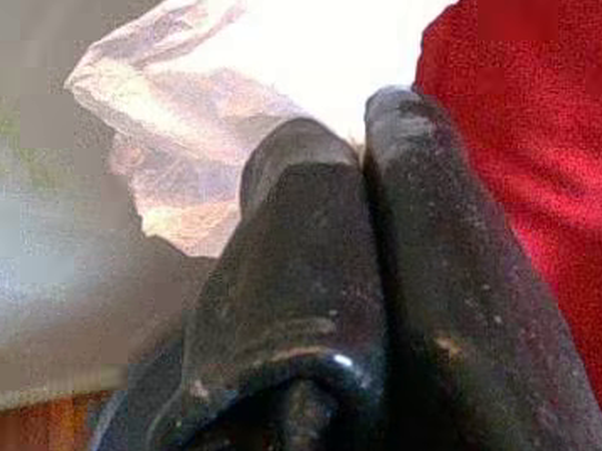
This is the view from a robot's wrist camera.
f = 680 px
Please report the distance between the lens and the spot at pixel 550,125. Measure in centimeters.
=> 27.9
Depth reading at the tissue at 268,59, in centimeters?
=> 9.2
For this image, determine the depth of the spot at pixel 239,61. Measure in centimeters.
=> 9.2
Which is more close to camera, the spot at pixel 601,174 or the spot at pixel 132,133?
=> spot at pixel 132,133
Please tell me the depth of the spot at pixel 123,91 as seen from the camera. Measure in centimeters.
=> 10.2
What is the direct line distance between the spot at pixel 44,211 and the tissue at 268,59, in centimeters?
=> 45.6
